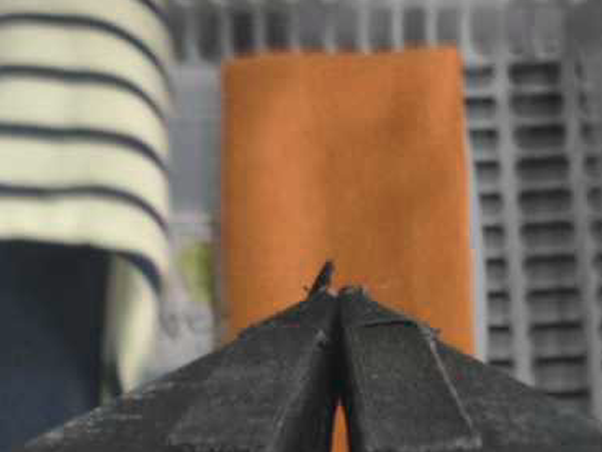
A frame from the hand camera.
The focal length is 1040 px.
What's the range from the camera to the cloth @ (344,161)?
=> 33.7 centimeters
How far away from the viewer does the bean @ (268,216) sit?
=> The camera can't see the bean from here.
